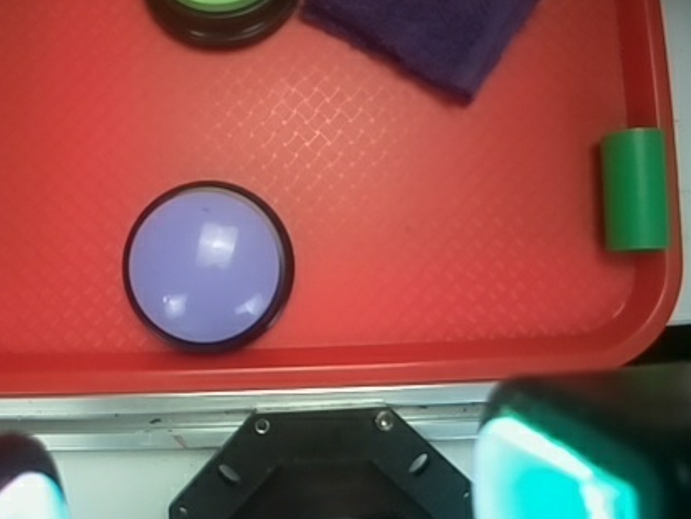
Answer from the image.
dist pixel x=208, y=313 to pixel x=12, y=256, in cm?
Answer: 11.5
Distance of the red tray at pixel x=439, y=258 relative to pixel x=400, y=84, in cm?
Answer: 9.6
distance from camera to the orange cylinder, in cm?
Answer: no orange cylinder in this image
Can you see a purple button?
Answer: yes
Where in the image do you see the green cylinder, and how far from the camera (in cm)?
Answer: x=634, y=188, 29.4 centimeters
